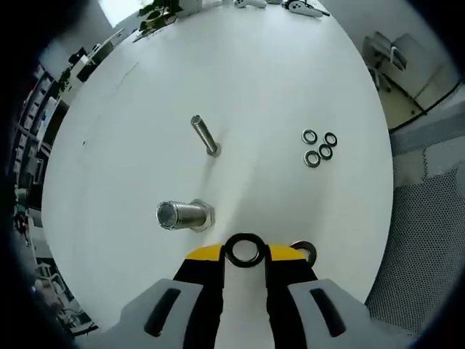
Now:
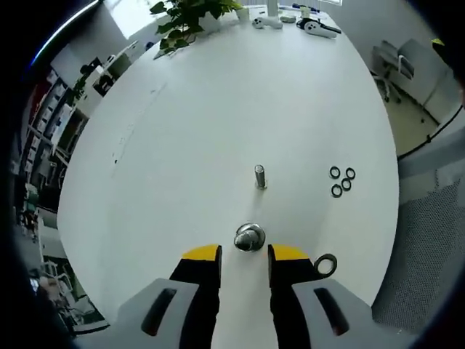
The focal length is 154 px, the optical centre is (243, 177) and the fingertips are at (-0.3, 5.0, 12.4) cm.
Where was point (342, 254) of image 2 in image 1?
[321, 240]
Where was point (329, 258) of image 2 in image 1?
[306, 248]
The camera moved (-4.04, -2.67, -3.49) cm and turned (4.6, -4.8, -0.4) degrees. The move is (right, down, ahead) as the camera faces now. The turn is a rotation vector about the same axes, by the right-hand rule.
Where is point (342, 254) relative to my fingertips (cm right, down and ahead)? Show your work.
Match in image 1: (321, 240)
Lens distortion: too large to triangulate
Depth by eye ≈ 15.9 cm
Right of the camera ≈ 13.6 cm
Down from the camera ≈ 10.6 cm
From the fingertips = (right, down, depth) - fingertips = (13.6, 10.6, 15.9) - (-0.3, 5.0, 12.4) = (13.9, 5.6, 3.5) cm
Would closing now pinch that exact spot? no
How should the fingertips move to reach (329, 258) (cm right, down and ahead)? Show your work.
Match in image 1: (306, 248)
Lens distortion: too large to triangulate
Depth by eye ≈ 16.1 cm
Right of the camera ≈ 11.4 cm
Down from the camera ≈ 10.8 cm
From the fingertips = (right, down, depth) - fingertips = (11.4, 10.8, 16.1) - (-0.3, 5.0, 12.4) = (11.7, 5.8, 3.7) cm
Would closing now pinch that exact spot? no
